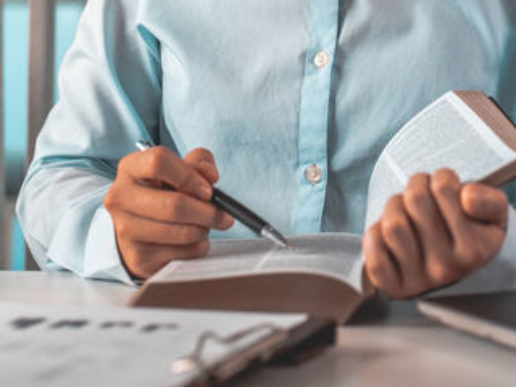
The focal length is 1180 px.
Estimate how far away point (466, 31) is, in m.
1.094
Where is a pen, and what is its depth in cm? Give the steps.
Pixel: (237, 210)
Edges: (137, 141), (289, 247)
Apparent size = √((289 − 137)² + (247 − 141)²) = 185 px
Physical size ≈ 12.6 cm
Depth = focal length × physical size / apparent size = 1180 × 12.6 / 185 = 80.4 cm
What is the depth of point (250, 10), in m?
1.106
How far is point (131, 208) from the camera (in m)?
0.791
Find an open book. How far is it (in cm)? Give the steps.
Pixel: (337, 255)
Edges: (131, 303), (511, 123)
Apparent size = √((511 − 131)² + (303 − 123)²) = 420 px
Physical size ≈ 26.5 cm
Depth = focal length × physical size / apparent size = 1180 × 26.5 / 420 = 74.5 cm
